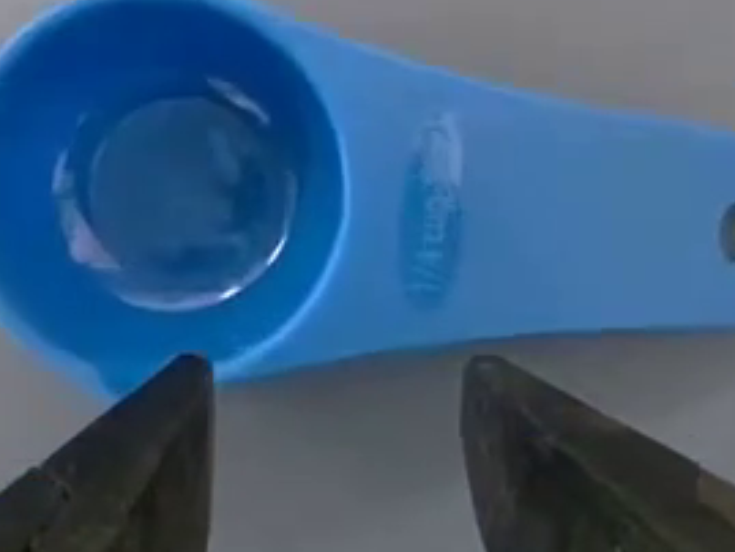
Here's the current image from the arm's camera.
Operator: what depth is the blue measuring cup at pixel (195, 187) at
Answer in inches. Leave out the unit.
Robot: 5.7
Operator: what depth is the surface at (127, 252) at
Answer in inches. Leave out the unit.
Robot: 5.8
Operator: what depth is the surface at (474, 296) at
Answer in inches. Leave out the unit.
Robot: 5.7
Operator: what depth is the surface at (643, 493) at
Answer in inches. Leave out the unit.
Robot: 2.9
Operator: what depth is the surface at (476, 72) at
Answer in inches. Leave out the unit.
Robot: 6.5
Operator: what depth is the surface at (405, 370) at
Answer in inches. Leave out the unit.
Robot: 6.7
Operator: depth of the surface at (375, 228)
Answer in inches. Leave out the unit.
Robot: 5.2
